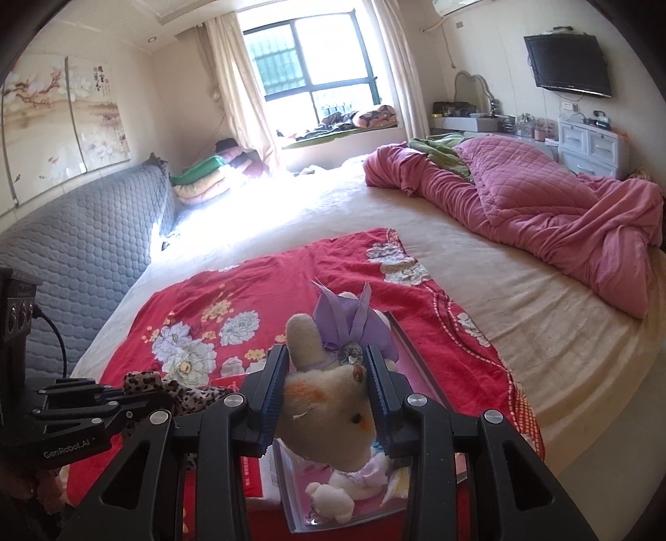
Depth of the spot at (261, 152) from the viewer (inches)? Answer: Close to 91.7 in.
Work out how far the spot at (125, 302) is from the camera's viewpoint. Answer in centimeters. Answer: Approximately 81.5 cm.
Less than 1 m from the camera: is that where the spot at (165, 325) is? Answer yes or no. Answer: yes
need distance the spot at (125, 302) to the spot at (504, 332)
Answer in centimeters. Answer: About 121.5 cm, straight-line.
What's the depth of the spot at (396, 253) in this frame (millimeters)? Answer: Roughly 626 mm.
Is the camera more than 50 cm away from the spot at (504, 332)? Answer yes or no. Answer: no
